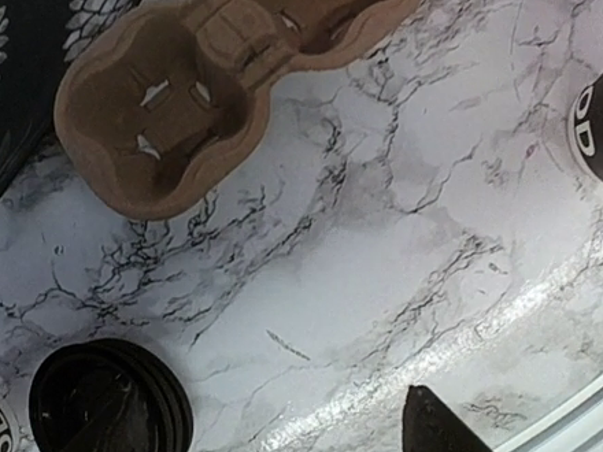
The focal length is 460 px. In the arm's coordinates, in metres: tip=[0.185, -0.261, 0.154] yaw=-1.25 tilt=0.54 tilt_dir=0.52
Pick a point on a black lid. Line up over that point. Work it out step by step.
Black lid: at (158, 411)
Spot straight below the gripper: (307, 299)
Offset right in the image: about -0.077 m
Offset up in the image: about -0.059 m
Image right, in the arm's axes = (cos(yaw), sin(yaw)) = (cos(-1.25), sin(-1.25)) = (0.315, -0.949)
Image up, in the arm's axes = (-sin(yaw), cos(yaw)) = (0.949, 0.315)
Move = offset right * image right + offset up * image up = -0.077 * (0.315, -0.949) + (-0.059) * (0.949, 0.315) = (-0.080, 0.054) m
Goal = tip + move = (0.185, -0.261) + (-0.080, 0.054) = (0.105, -0.207) m
Distance to move = sqrt((-0.080)^2 + 0.054^2) = 0.097 m
Already lined up (within 0.02 m)? 0.097 >= 0.02, so no
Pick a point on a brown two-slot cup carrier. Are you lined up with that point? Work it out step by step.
Brown two-slot cup carrier: at (233, 41)
Spot straight below the gripper: (307, 299)
Offset right in the image: about -0.031 m
Offset up in the image: about 0.131 m
Image right, in the arm's axes = (cos(yaw), sin(yaw)) = (cos(-1.25), sin(-1.25)) = (0.315, -0.949)
Image up, in the arm's axes = (-sin(yaw), cos(yaw)) = (0.949, 0.315)
Move = offset right * image right + offset up * image up = -0.031 * (0.315, -0.949) + 0.131 * (0.949, 0.315) = (0.115, 0.071) m
Goal = tip + move = (0.185, -0.261) + (0.115, 0.071) = (0.300, -0.190) m
Distance to move = sqrt(0.115^2 + 0.071^2) = 0.135 m
Lined up (within 0.02 m)? 0.135 >= 0.02, so no
